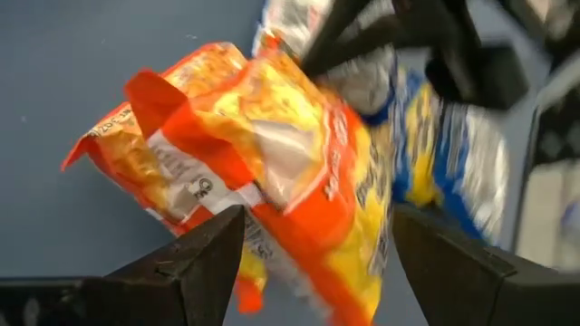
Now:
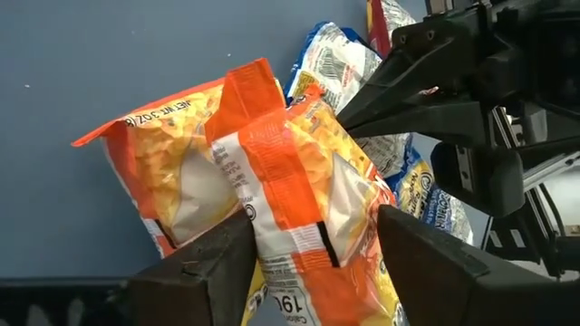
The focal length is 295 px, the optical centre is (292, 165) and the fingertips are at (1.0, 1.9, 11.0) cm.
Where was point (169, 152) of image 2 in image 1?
[140, 148]
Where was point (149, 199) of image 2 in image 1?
[142, 192]
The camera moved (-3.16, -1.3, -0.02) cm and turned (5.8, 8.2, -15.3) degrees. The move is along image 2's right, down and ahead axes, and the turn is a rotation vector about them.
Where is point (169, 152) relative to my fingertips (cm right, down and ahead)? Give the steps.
In image 1: (140, 148)
Lens distortion: small
Corrected for the turn = (140, 148) rotated by (-5.8, -8.2, 15.3) degrees = (91, 129)
Parallax in x = 91 - 169 = -78 px
Pixels from centre = 91 - 292 = -201 px
Depth = (focal length * move right - pixels from centre * move ahead) / parallax = (295 * (-3.16) - (-201) * (-0.02)) / (-78) = (-932.2 - 4.02) / (-78) = -936.22 / (-78) = 12.0 cm
Right of the camera = (x - centre x) * depth / focal length = (169 - 292) * 12.0 / 295 = -5.0 cm
Down from the camera = (y - centre y) * depth / focal length = (152 - 165) * 12.0 / 295 = -0.5 cm
Offset = (right, down, depth) - fingertips = (-5.0, -0.5, 12.0) - (1.0, 1.9, 11.0) = (-6.0, -2.4, 1.0) cm
Between the fingers? no
